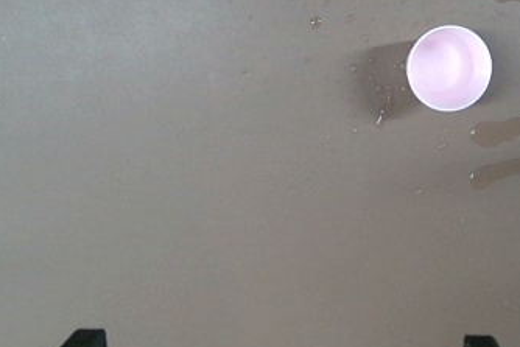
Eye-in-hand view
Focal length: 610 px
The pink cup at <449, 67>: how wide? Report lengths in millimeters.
84 mm.
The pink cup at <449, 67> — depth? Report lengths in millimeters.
617 mm.
